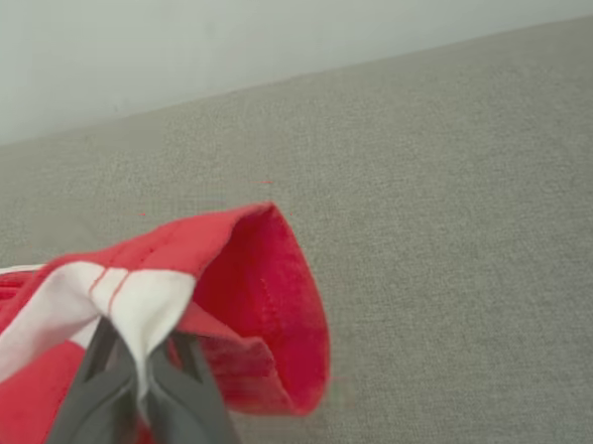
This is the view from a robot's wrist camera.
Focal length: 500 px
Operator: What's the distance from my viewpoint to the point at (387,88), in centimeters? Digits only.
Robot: 38.4
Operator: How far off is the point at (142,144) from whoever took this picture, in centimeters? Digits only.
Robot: 37.2
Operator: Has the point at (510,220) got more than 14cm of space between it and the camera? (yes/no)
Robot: Yes.
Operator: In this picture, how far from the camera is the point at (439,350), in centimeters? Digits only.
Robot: 23.0
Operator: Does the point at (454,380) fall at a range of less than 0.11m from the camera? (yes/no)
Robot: No.
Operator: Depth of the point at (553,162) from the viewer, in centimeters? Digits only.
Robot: 30.5
